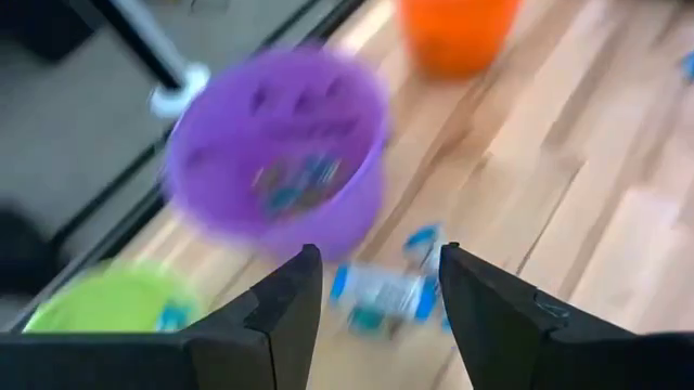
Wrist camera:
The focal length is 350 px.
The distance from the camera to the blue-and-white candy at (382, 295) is 32 centimetres.
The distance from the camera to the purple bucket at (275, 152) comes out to 39 centimetres.
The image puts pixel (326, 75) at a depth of 32 centimetres.
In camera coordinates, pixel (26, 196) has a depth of 164 centimetres.
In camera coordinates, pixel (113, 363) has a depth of 4 centimetres.
